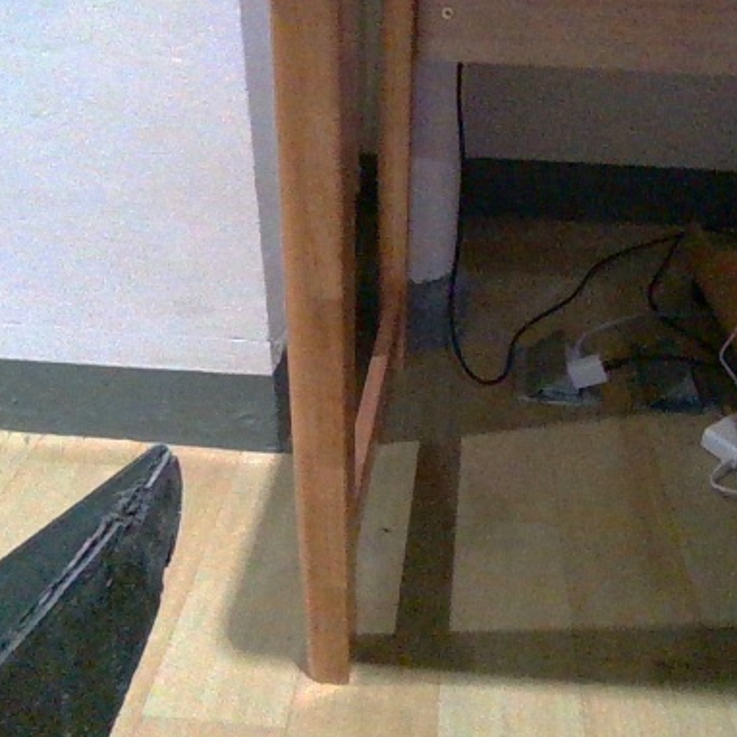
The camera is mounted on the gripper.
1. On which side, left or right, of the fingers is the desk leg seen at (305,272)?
I'm going with left.
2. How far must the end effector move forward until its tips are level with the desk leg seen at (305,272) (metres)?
0.315 metres in the pointing direction.
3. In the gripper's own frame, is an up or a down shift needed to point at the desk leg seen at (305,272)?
Move the gripper down.
